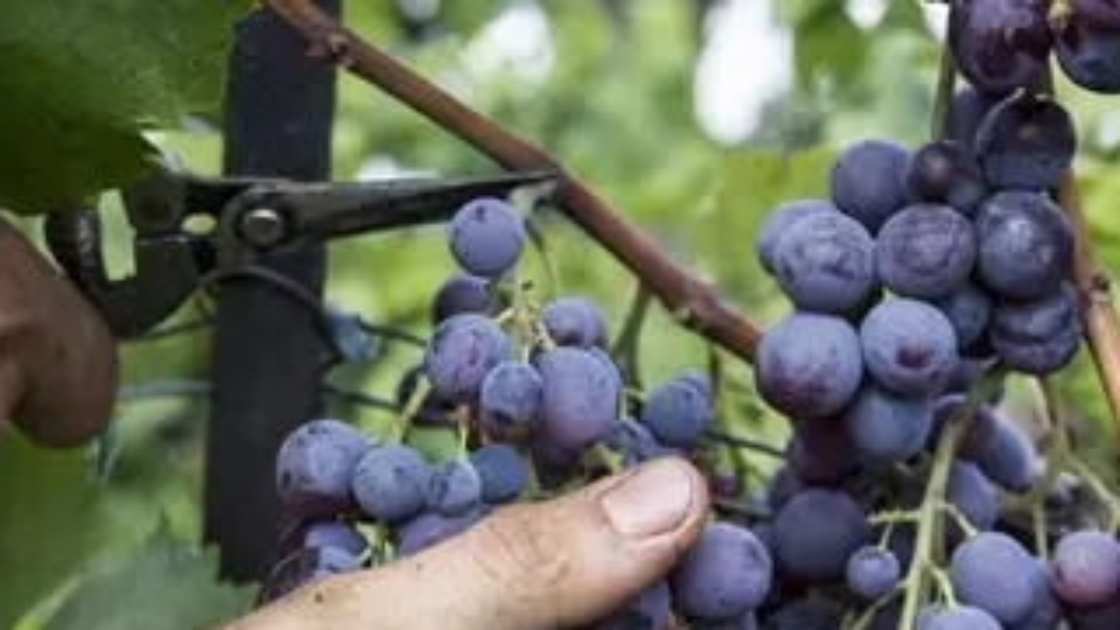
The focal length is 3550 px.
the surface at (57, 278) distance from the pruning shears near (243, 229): 0.037m
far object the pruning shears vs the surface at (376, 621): The pruning shears
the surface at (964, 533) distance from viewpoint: 0.653m
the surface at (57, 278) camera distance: 0.687m
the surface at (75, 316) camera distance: 0.691m
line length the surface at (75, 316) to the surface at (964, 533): 0.177m
